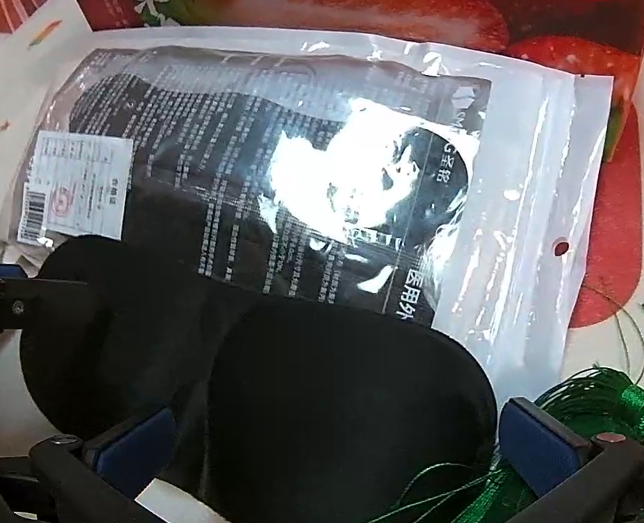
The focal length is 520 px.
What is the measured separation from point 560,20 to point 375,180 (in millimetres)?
102

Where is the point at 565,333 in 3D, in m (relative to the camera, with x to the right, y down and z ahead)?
(0.087, 0.025, 0.171)

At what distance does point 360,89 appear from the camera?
0.21m

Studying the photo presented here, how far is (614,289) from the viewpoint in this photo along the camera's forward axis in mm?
194

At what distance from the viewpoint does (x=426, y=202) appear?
0.19 metres

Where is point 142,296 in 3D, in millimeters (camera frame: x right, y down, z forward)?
(-77, 15, 213)

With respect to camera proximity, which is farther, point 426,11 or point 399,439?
point 426,11

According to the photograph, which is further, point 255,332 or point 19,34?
point 19,34

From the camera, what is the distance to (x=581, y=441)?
10.0 centimetres

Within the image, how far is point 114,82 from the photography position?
0.24m

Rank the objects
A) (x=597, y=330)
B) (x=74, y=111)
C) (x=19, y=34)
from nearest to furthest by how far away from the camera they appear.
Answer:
1. (x=597, y=330)
2. (x=74, y=111)
3. (x=19, y=34)

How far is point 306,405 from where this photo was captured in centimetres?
17.4

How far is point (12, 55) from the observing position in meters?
0.46

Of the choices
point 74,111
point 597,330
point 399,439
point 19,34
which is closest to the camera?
point 399,439

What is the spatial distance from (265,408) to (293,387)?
13mm

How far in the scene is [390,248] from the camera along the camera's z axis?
7.49 inches

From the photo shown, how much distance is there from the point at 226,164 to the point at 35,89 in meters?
0.30

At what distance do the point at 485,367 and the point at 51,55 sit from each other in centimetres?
47.3

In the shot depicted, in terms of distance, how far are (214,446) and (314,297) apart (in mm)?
68

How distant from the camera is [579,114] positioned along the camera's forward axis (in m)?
0.19

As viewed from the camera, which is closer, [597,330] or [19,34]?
[597,330]

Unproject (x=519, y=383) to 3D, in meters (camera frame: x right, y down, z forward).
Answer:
(0.069, 0.043, 0.170)

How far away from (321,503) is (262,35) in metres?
0.21
